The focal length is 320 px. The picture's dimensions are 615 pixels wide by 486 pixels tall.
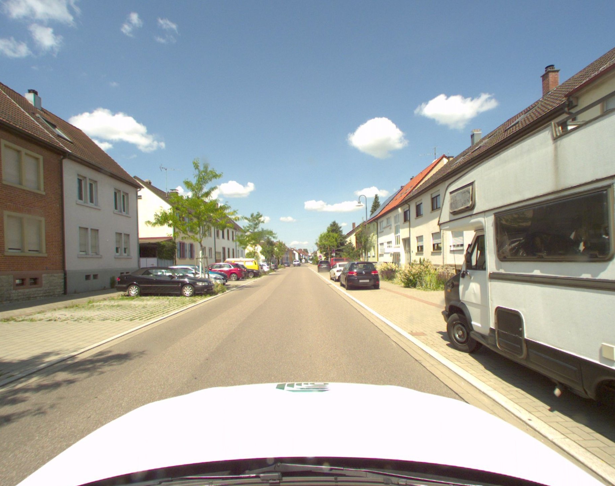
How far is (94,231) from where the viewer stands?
62.5 feet

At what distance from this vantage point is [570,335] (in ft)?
9.52

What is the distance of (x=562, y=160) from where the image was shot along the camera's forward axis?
2.98 metres

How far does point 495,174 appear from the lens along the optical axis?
3962mm

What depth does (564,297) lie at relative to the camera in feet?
9.68

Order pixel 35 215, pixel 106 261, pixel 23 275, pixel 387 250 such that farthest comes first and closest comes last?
pixel 387 250 > pixel 106 261 > pixel 35 215 > pixel 23 275

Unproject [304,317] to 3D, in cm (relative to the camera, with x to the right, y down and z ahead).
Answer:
(-12, 201, 869)

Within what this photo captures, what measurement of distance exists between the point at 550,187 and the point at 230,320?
7.46 m

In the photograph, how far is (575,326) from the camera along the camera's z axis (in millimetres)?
2839

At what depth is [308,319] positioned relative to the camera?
8.43 meters

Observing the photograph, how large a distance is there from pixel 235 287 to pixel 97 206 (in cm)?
949

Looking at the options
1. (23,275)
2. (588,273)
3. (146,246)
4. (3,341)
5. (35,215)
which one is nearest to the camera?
(588,273)

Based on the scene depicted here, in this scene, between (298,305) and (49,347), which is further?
(298,305)

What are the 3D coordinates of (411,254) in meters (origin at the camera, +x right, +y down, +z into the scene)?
(9.23, 1.09, 29.26)

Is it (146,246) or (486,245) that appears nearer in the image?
(486,245)

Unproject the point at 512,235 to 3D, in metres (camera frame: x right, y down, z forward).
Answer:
(2.41, -0.08, 3.93)

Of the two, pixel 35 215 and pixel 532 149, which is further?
pixel 35 215

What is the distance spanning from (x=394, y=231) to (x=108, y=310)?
29.4m

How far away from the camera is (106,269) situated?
19.7 meters

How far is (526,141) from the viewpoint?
11.3ft

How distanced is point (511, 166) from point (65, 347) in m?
7.89

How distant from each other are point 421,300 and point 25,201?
675 inches

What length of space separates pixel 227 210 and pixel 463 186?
15.7 meters
